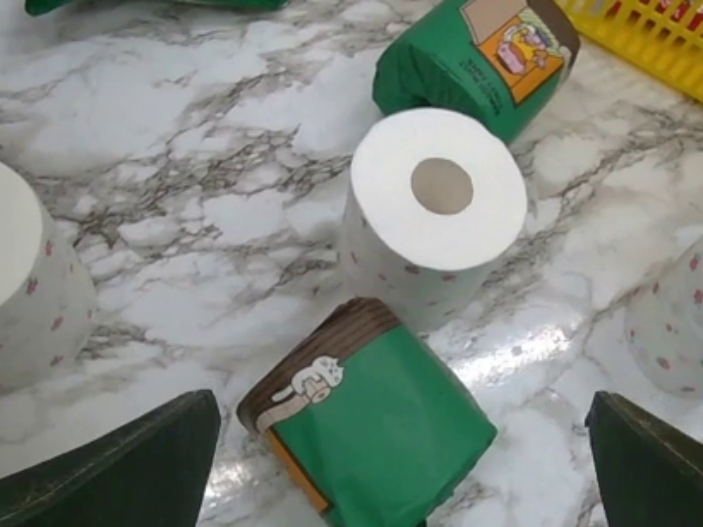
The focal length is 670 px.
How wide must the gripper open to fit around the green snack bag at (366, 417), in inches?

4 inches

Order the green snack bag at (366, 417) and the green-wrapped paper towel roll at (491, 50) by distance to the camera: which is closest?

the green snack bag

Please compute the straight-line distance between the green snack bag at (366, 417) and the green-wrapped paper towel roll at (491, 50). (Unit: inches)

10 inches

